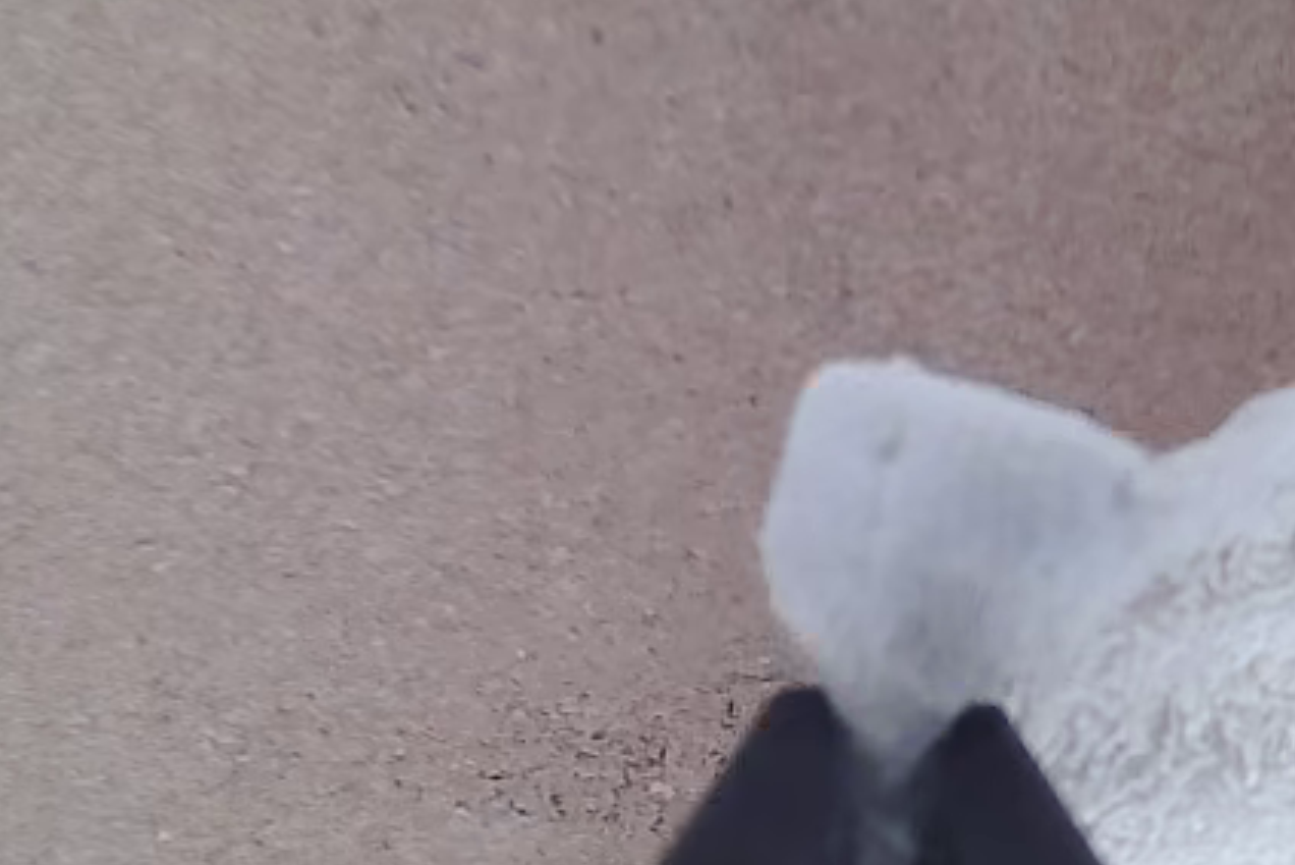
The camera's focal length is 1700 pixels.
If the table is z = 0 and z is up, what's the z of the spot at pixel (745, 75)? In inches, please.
about 0.0 inches
